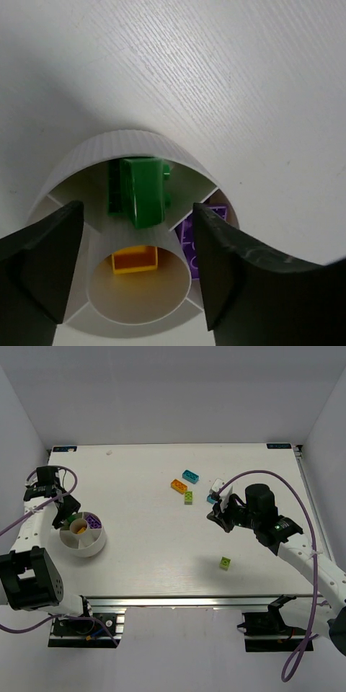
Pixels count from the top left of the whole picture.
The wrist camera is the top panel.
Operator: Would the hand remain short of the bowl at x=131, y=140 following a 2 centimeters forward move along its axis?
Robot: Yes.
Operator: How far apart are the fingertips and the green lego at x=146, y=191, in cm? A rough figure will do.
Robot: 1
